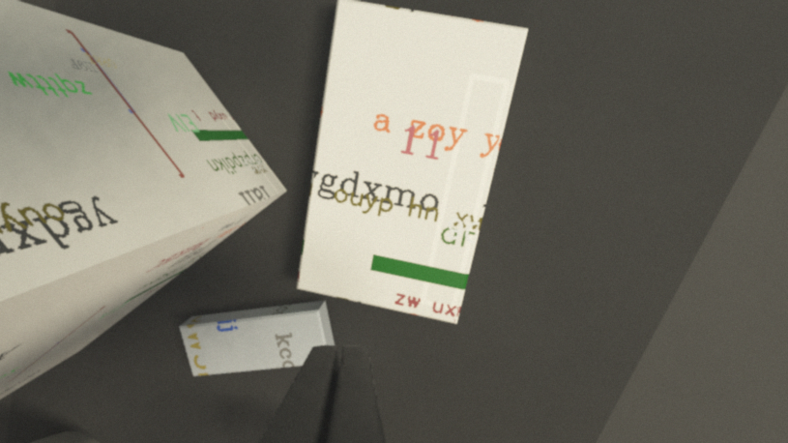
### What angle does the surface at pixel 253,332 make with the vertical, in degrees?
90

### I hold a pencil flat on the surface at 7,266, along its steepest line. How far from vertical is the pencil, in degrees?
0

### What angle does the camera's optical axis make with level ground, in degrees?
77

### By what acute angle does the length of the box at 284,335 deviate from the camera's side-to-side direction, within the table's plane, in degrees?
10

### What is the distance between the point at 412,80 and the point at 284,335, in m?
0.105

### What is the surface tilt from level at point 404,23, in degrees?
0

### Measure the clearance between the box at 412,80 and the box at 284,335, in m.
0.007

